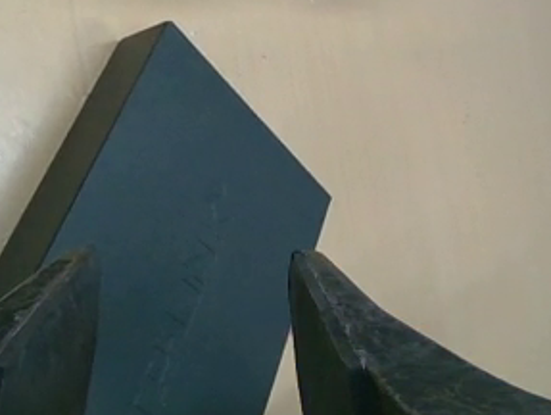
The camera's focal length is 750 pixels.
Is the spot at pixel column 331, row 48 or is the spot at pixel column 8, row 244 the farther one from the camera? the spot at pixel column 331, row 48
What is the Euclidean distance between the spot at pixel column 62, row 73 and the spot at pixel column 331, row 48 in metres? 0.154 metres
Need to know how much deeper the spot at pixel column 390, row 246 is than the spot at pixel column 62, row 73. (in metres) 0.141 metres
